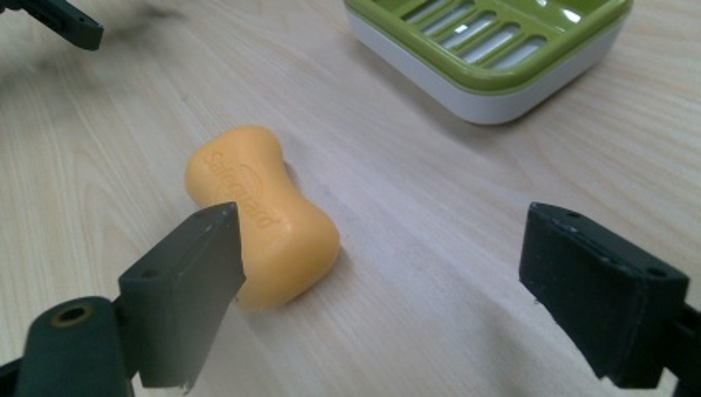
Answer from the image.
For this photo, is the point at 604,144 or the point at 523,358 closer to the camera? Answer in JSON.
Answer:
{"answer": "point at 523,358"}
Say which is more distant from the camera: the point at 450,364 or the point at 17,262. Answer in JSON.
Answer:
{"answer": "point at 17,262"}
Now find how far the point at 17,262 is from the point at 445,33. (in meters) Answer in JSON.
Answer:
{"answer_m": 0.279}
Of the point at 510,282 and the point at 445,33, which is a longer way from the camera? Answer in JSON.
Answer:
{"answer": "point at 445,33"}
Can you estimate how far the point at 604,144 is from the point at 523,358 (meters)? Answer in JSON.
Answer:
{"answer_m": 0.101}
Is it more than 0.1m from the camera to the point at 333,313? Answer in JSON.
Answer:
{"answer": true}
